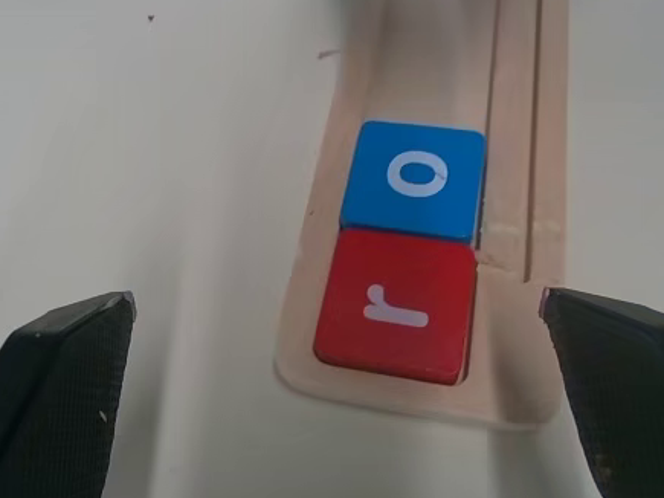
**How far does the spot at pixel (183, 335) lie from the point of view of this shot?**
0.134 m

**Estimate the camera's range to the spot at pixel (357, 213).**
0.129 m

**Compared with the spot at pixel (443, 104), is the spot at pixel (370, 338) farther from the camera?**
No

**Give an estimate of the distance between the spot at pixel (357, 213) and the spot at pixel (429, 115).**
0.044 m

**which is nearer, the spot at pixel (599, 199) or the spot at pixel (273, 75)**
The spot at pixel (599, 199)

**Less than 0.3 m from the camera: is that where the spot at pixel (429, 115) is?**
Yes

**Find the distance between the spot at pixel (370, 338) and the spot at pixel (599, 199).**
0.067 m

